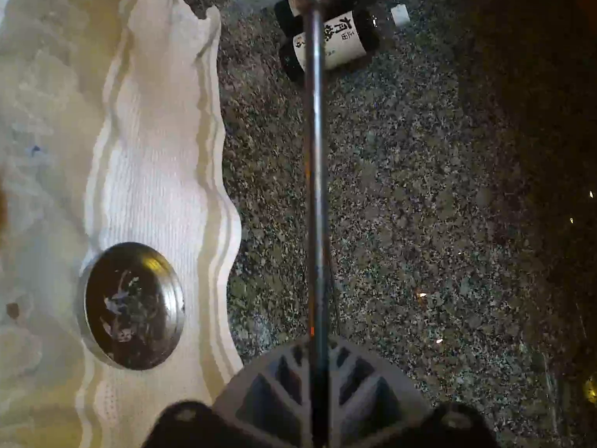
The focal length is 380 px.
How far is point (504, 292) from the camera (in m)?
0.470
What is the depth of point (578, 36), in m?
0.480
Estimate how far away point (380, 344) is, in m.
0.525
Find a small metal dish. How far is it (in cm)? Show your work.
Pixel: (134, 300)
Edge pixels: (132, 242), (133, 369)
Size in pixels = sqrt((133 - 132)**2 + (369 - 242)**2) = 127 px
Physical size ~ 8.3 cm
Distance from the camera = focal length * physical size / size in pixels = 380 * 8.3 / 127 = 24.8 cm
